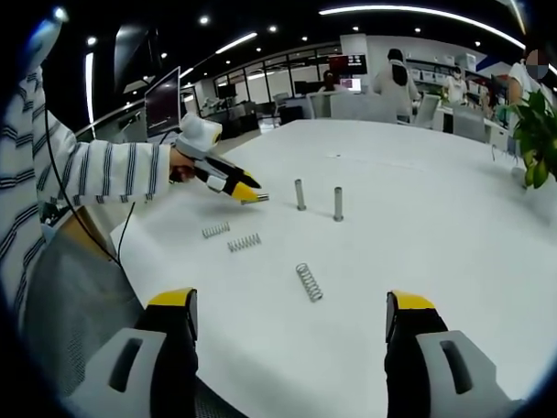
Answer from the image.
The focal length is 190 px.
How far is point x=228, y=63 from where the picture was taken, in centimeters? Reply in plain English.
470.0cm.
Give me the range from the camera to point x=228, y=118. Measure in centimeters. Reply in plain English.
Estimated at 456.5cm.
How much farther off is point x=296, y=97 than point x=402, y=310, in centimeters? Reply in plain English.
The gap is 436.1cm.
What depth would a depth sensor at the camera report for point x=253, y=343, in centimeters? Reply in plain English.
That's 17.2cm.
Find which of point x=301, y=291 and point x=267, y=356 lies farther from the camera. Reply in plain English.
Probably point x=301, y=291.
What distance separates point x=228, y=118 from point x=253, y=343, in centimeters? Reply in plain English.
Roughly 521.4cm.
